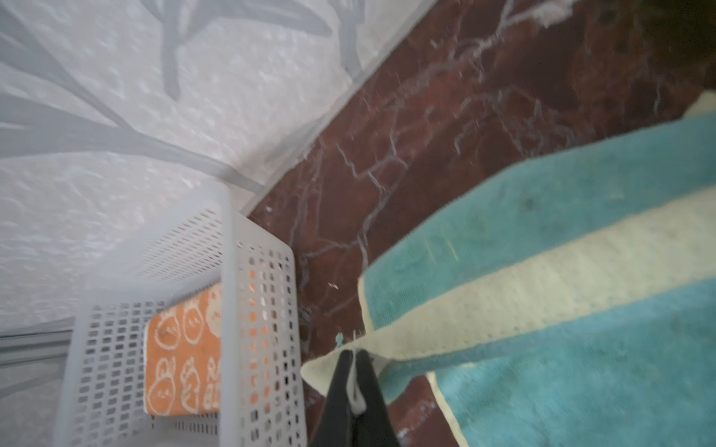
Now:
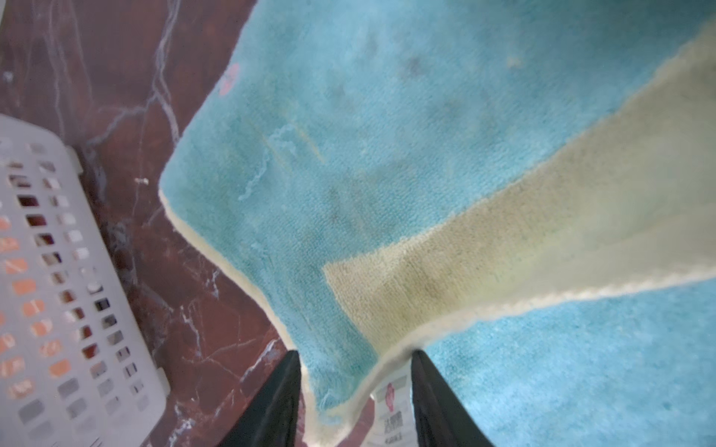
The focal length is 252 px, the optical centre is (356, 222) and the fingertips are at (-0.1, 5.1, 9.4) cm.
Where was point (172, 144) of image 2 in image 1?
[361, 269]
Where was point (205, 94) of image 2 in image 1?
[391, 249]
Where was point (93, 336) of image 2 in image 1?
[279, 390]
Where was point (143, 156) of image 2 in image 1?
[339, 272]
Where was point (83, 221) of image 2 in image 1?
[290, 295]
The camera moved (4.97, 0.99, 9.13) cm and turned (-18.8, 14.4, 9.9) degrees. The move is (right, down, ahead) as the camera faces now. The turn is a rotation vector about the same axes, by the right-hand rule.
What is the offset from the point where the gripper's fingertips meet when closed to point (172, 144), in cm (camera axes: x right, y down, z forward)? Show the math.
Match in image 1: (361, 269)
Lens distortion: small
Corrected for the turn = (361, 269) rotated by (18.8, -14.4, -9.9) degrees = (297, 190)
Disparity in x = 297 − 172 = 125 px
Pixels from centre = 297 − 356 = -59 px
Depth = (focal length × move right − pixels from centre × move ahead) ÷ disparity = (252 × 4.97 − (-59) × 9.13) ÷ 125 = (1252.44 − (-538.67)) ÷ 125 = 1791.11 ÷ 125 = 14.3 cm
Right of the camera ≈ -10.5 cm
Down from the camera ≈ -4.1 cm
From the fingertips = (right, down, depth) − fingertips = (-10.5, -4.1, 14.3) − (-0.1, 5.1, 9.4) = (-10.4, -9.2, 4.9) cm
Between the fingers? no
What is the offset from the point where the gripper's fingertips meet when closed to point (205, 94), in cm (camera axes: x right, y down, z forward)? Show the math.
Match in image 1: (391, 249)
Lens distortion: small
Corrected for the turn = (391, 249) rotated by (18.8, -14.4, -9.9) degrees = (324, 164)
Disparity in x = 324 − 205 = 119 px
Pixels from centre = 324 − 356 = -32 px
Depth = (focal length × move right − pixels from centre × move ahead) ÷ disparity = (252 × 4.97 − (-32) × 9.13) ÷ 119 = (1252.44 − (-292.16)) ÷ 119 = 1544.6 ÷ 119 = 13.0 cm
Right of the camera ≈ -7.9 cm
Down from the camera ≈ -6.2 cm
From the fingertips = (right, down, depth) − fingertips = (-7.9, -6.2, 13.0) − (-0.1, 5.1, 9.4) = (-7.8, -11.3, 3.6) cm
Between the fingers? no
